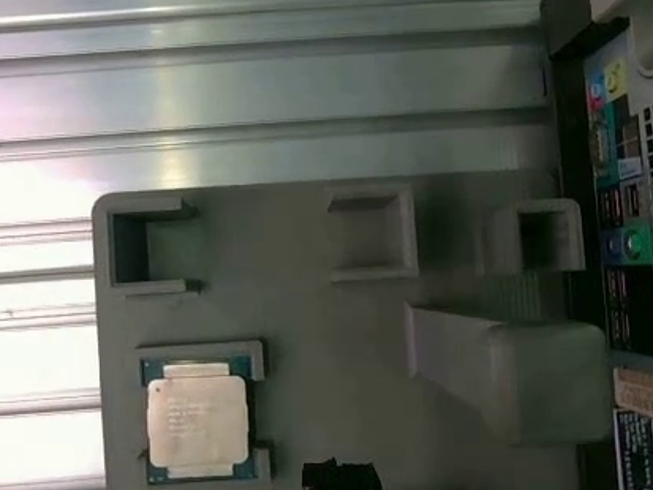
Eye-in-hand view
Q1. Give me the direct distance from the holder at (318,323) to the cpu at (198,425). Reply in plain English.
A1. About 7.0 cm, straight-line.

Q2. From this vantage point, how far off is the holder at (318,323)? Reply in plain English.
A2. About 28.7 cm.

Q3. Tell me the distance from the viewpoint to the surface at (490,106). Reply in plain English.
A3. The camera is 30.5 cm from the surface at (490,106).

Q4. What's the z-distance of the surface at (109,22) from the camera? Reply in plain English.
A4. 29.5 cm from the camera.

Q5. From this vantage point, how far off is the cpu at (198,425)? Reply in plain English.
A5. 26.7 cm or so.

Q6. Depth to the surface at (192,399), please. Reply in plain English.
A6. That's 26.8 cm.

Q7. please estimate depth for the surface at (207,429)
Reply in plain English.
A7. 26.8 cm or so.

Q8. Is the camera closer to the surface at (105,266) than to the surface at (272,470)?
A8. yes

